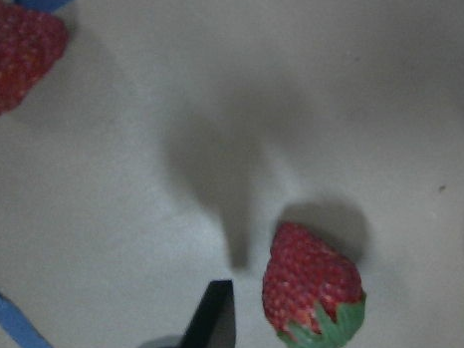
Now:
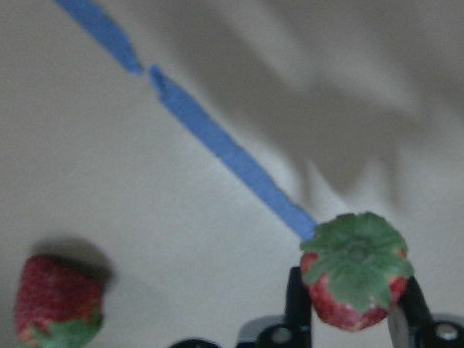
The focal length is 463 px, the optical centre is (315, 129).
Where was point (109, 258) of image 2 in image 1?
out of view
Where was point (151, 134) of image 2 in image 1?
out of view
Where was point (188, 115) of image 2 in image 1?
[15, 324]
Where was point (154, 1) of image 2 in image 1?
out of view
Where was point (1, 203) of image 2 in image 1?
out of view
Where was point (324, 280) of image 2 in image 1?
out of view
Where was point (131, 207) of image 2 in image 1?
out of view
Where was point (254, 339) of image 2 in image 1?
on the gripper
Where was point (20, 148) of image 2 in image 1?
out of view
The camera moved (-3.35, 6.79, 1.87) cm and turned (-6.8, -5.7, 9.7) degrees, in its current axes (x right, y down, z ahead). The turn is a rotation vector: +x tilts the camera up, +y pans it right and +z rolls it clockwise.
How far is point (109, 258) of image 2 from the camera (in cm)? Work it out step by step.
Match in image 1: out of view, so can't triangulate
Depth ≈ 18.4 cm
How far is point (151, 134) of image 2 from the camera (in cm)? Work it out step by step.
Match in image 1: out of view, so can't triangulate
Depth ≈ 16.1 cm
